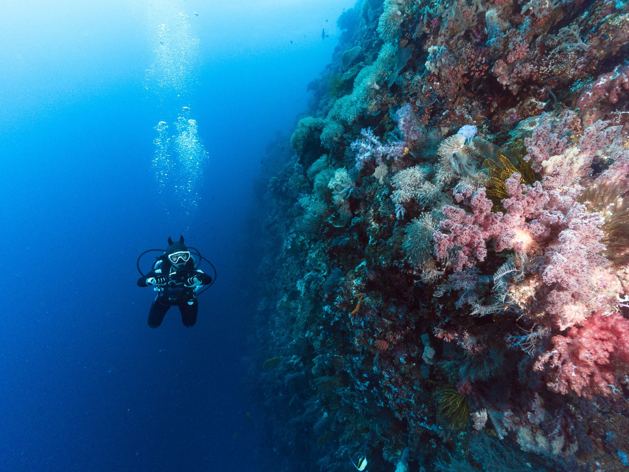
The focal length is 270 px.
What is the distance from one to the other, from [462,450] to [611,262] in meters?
3.46

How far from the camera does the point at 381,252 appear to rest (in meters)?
4.23

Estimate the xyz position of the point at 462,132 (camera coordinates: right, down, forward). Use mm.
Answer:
(2105, -1447, 3631)

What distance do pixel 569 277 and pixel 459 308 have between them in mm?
1547

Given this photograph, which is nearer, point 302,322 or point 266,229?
point 302,322

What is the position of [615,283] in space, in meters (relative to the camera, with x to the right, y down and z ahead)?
(2.47, 0.39, 1.98)

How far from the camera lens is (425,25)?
5.37 metres

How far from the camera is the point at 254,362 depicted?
1363 centimetres

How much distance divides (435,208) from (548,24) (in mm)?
3708

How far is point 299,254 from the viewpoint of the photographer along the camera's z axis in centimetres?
1103

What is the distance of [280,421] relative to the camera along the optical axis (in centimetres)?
1109

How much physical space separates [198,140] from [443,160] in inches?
2062

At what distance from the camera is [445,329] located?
136 inches

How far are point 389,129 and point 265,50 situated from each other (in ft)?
268

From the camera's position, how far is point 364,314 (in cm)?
460

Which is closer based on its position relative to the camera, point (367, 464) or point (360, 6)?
point (367, 464)

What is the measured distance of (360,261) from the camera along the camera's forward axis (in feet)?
16.3

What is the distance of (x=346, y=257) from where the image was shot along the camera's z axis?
5.32 metres

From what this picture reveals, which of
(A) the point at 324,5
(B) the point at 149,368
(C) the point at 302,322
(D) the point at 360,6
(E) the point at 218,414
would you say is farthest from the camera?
(A) the point at 324,5

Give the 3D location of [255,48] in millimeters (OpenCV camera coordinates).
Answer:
(-15026, -49739, 74168)

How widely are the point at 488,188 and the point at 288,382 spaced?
10.3 meters

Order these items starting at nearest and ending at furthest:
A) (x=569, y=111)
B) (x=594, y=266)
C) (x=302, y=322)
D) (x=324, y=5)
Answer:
(x=594, y=266) < (x=569, y=111) < (x=302, y=322) < (x=324, y=5)

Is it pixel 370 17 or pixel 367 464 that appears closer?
pixel 367 464
